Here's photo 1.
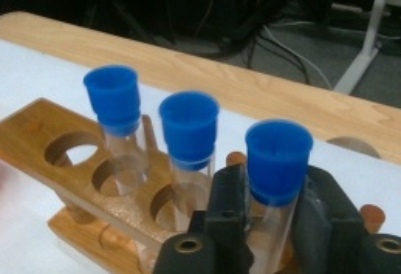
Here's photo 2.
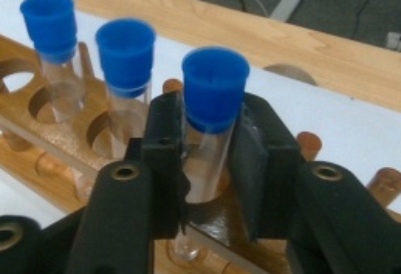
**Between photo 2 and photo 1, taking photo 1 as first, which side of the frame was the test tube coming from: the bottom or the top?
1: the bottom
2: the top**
1

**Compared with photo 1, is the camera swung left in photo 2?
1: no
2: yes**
1

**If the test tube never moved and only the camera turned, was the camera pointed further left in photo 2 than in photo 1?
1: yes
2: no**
2

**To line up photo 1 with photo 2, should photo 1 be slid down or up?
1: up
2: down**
1

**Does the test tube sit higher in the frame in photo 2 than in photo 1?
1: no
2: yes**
2

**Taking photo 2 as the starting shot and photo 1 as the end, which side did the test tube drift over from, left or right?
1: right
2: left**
2

